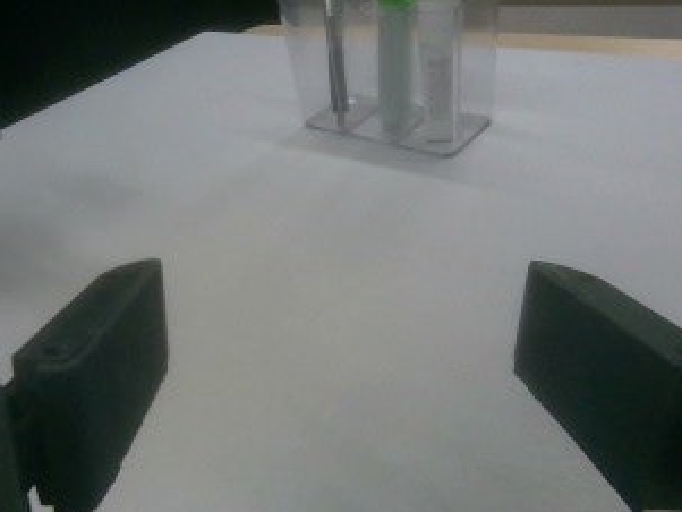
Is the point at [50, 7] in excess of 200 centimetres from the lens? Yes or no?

No.

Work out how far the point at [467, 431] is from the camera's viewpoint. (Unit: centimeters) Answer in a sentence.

By my estimate, the point at [467, 431] is 17.5 centimetres from the camera.

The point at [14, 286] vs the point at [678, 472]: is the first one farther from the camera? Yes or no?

Yes.

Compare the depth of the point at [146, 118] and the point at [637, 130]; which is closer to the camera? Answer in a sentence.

Of the point at [637, 130] and the point at [146, 118], the one nearer the lens is the point at [637, 130].

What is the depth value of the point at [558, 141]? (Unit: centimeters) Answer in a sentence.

Measured from the camera, the point at [558, 141] is 31.0 centimetres away.

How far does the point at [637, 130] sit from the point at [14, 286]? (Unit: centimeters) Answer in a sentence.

As the crow flies, the point at [14, 286] to the point at [637, 130] is 38.0 centimetres.

